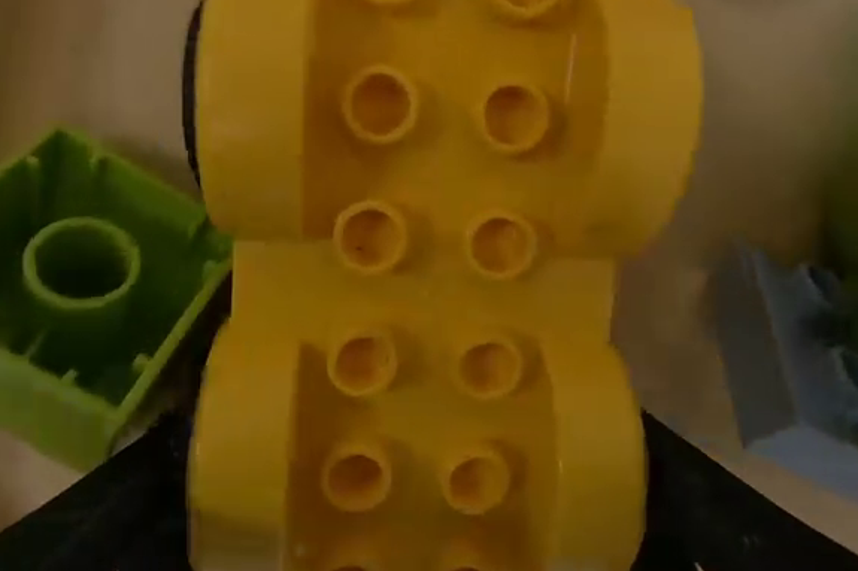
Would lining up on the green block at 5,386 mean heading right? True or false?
False.
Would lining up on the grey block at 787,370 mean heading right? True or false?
True.
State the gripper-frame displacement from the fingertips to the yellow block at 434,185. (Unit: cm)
Right: 0.3 cm, then up: 4.7 cm, then back: 0.7 cm.
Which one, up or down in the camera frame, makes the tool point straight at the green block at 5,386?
Up.
